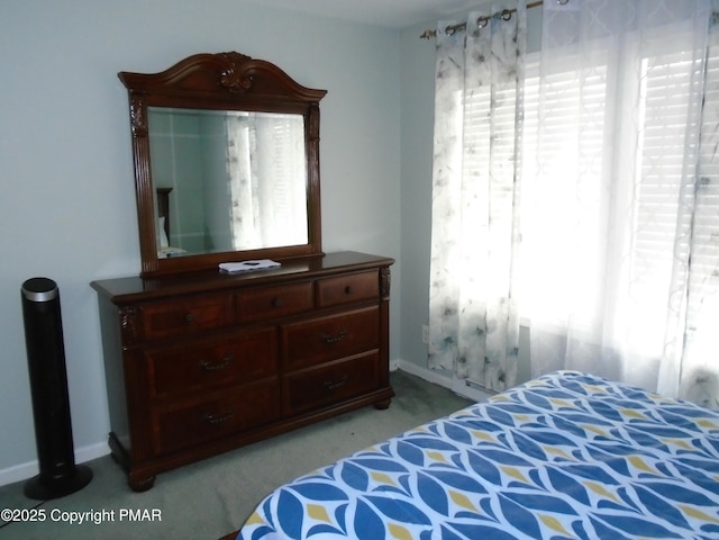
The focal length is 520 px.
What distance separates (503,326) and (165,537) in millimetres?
2065

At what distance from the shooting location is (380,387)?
10.9 ft

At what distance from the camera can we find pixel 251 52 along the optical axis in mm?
3023

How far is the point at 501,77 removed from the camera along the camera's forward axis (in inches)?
116

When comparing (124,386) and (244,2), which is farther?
(244,2)

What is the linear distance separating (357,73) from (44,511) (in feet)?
9.87

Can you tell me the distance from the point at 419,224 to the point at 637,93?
167 centimetres

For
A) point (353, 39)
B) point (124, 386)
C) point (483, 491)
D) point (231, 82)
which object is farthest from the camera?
point (353, 39)

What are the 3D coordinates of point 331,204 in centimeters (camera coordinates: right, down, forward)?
(-18, -44, 351)

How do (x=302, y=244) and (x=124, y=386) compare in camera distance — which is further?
(x=302, y=244)

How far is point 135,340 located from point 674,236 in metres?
2.45

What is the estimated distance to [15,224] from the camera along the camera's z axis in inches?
96.0

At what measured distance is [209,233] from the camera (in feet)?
9.61

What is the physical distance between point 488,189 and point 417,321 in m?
1.18

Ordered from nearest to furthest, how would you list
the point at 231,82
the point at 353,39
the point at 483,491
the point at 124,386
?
the point at 483,491 → the point at 124,386 → the point at 231,82 → the point at 353,39

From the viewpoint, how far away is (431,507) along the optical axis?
4.22ft

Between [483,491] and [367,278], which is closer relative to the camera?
[483,491]

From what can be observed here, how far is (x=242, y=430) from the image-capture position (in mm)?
2730

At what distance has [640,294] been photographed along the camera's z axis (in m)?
2.47

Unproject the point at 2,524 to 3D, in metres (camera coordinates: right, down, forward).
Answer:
(-1.53, 1.09, 2.24)

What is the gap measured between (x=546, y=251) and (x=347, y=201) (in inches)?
54.3

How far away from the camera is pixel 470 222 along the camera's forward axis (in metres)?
3.23

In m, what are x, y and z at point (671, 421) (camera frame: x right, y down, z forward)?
(1.04, 0.50, 1.74)
